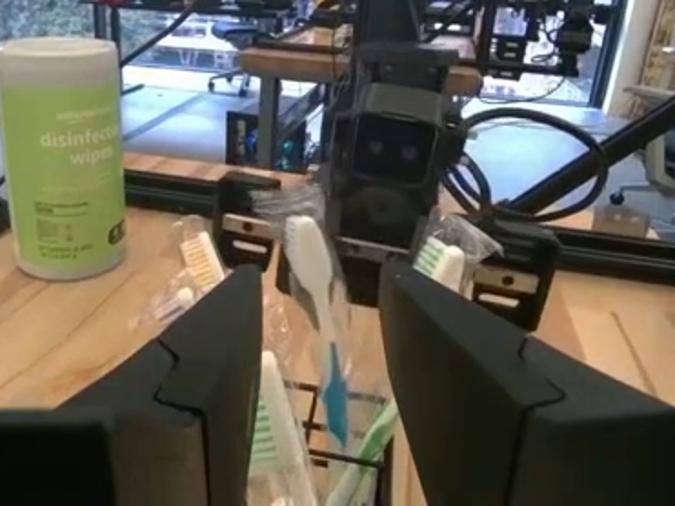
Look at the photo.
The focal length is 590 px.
Q: What forward distance along the approach axis separates the fingertips from the toothbrush at 441,259 in inches? Number only.
A: 3.6
Q: How much lateral travel brings the tool tip in line with the toothbrush at 441,259 in inches? Number only. Positive means right.
A: 1.9
